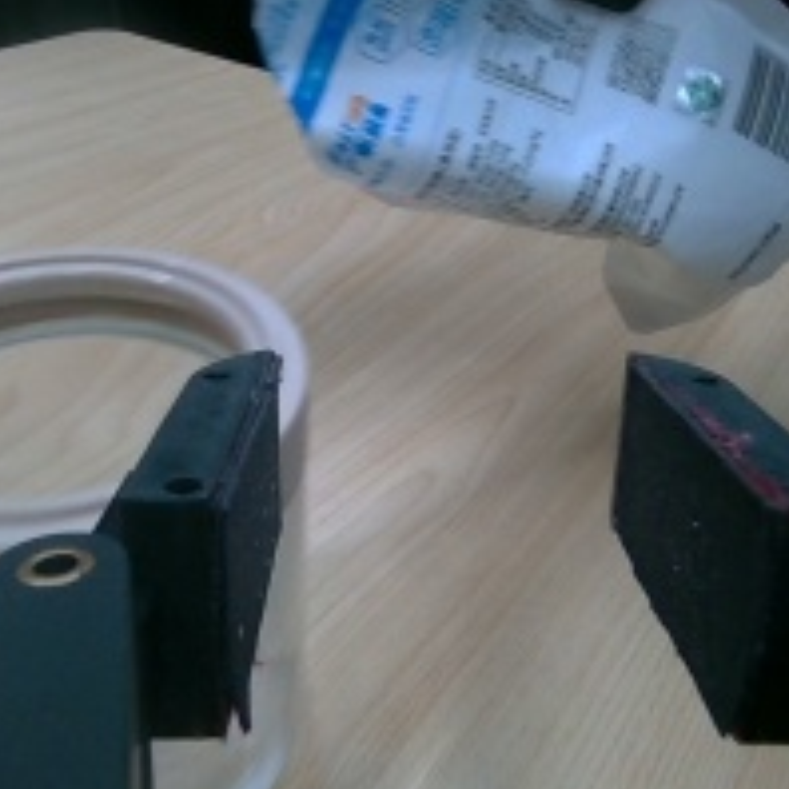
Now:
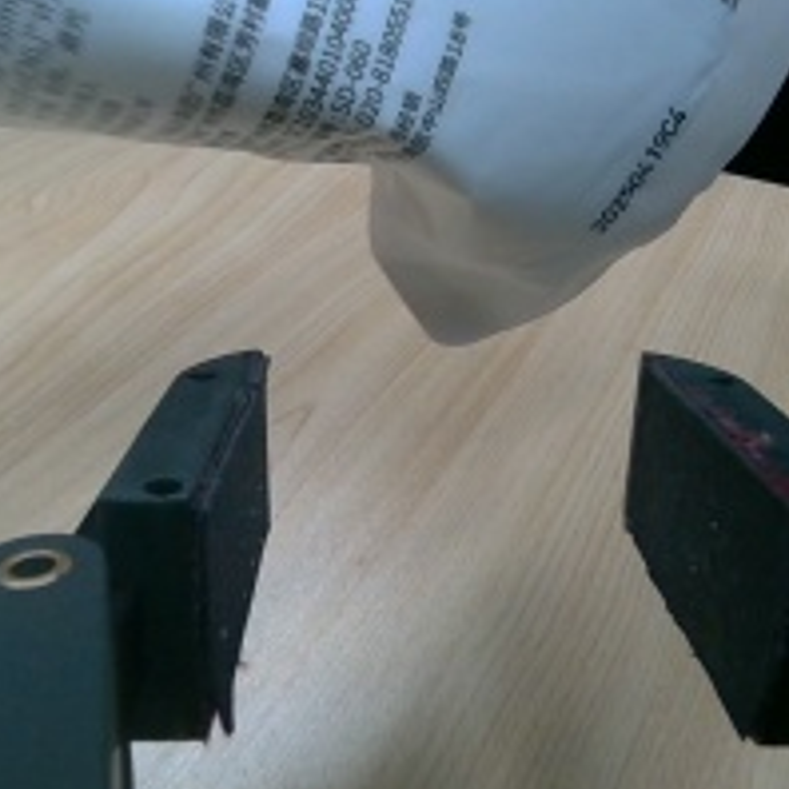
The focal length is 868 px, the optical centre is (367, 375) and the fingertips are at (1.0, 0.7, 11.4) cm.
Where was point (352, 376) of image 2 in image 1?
[552, 372]
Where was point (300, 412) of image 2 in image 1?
[504, 403]
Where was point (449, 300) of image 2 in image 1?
[642, 312]
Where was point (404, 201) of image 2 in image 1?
[628, 256]
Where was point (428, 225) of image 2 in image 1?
[642, 270]
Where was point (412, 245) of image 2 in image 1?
[631, 280]
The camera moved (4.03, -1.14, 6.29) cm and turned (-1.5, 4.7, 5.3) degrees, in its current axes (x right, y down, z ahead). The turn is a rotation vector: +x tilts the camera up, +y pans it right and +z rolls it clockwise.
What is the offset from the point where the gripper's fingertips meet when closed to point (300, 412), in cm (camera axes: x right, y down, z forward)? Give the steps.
Same point in image 1: (504, 403)
Lens distortion: small
Without the rotation = (504, 403) rotated by (1.5, -4.7, -5.3) degrees = (433, 371)
Shift in x = 433 - 300 = 133 px
Pixels from centre = 433 - 367 = 66 px
Depth = (focal length × move right - pixels from centre × move ahead) / shift = (868 × 4.03 - 66 × 6.29) / 133 = (3498.04 - 415.14) / 133 = 3082.9 / 133 = 23.2 cm
Right of the camera = (x - centre x) × depth / focal length = (300 - 367) × 23.2 / 868 = -1.8 cm
Down from the camera = (y - centre y) × depth / focal length = (412 - 375) × 23.2 / 868 = 1.0 cm
From the fingertips = (right, down, depth) - fingertips = (-1.8, 1.0, 23.2) - (1.0, 0.7, 11.4) = (-2.8, 0.3, 11.8) cm
If I closed now, would that point be between the fingertips? no
